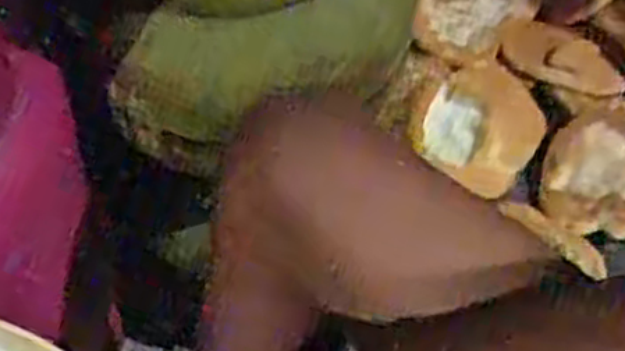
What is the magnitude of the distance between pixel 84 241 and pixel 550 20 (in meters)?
0.62

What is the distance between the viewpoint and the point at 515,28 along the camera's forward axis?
120.4cm

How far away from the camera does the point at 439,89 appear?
112.0 centimetres

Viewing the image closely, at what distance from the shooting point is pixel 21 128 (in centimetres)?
86.8

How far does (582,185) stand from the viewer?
3.635 feet

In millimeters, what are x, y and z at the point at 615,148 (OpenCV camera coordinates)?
(338, -30, 1136)

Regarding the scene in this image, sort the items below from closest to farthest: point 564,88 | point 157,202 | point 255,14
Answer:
point 255,14 < point 157,202 < point 564,88

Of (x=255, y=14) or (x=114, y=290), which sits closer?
(x=255, y=14)

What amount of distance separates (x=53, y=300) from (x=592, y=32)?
68.4cm

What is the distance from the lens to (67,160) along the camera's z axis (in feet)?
2.94

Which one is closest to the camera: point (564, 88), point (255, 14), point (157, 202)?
point (255, 14)

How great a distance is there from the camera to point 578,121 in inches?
45.28

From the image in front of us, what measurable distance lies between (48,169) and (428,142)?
0.41 m

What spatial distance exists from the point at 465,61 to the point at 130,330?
481 mm

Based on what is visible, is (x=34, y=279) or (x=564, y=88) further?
(x=564, y=88)

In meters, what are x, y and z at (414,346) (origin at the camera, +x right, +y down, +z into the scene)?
(0.053, 0.089, 0.527)

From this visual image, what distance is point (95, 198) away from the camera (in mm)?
928

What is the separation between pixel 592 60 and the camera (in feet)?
3.86

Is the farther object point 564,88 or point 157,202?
point 564,88

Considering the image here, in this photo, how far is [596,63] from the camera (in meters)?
1.18

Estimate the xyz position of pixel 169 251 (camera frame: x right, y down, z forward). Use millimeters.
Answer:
(-137, 73, 966)

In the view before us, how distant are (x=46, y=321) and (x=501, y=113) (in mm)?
537

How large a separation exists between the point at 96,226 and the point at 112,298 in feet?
0.28
